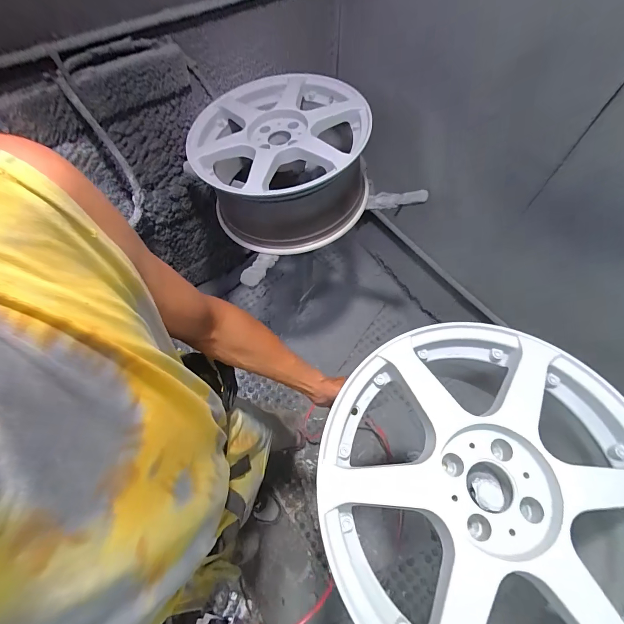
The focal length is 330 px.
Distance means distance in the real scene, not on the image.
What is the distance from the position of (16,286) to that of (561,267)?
4.088 ft

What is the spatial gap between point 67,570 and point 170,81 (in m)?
1.07

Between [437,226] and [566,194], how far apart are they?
0.54 m

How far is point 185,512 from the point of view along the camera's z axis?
323 mm

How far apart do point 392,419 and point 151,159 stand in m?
1.36

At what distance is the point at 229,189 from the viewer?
697 mm

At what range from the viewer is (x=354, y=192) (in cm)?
85.7

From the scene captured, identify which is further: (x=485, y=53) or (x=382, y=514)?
(x=382, y=514)

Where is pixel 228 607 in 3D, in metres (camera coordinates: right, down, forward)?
(-0.291, 1.034, 1.145)

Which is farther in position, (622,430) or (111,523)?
(622,430)

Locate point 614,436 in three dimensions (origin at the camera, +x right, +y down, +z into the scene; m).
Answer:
(0.413, 0.169, 0.447)

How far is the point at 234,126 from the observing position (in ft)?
2.78

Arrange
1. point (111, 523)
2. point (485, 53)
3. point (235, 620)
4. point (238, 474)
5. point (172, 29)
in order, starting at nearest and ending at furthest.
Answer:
point (111, 523) < point (238, 474) < point (485, 53) < point (172, 29) < point (235, 620)

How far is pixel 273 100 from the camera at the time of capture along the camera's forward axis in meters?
0.91

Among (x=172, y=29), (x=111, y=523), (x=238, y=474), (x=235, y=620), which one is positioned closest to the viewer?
(x=111, y=523)

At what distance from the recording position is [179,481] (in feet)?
1.01

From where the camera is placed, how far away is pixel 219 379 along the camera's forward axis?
0.56 meters

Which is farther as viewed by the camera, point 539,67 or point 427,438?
point 539,67

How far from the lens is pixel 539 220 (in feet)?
3.20

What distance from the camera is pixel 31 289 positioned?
18.1 cm

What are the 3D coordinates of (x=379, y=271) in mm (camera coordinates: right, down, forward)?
(363, -218, 1751)

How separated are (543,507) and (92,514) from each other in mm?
481

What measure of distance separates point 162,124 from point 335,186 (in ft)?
1.96
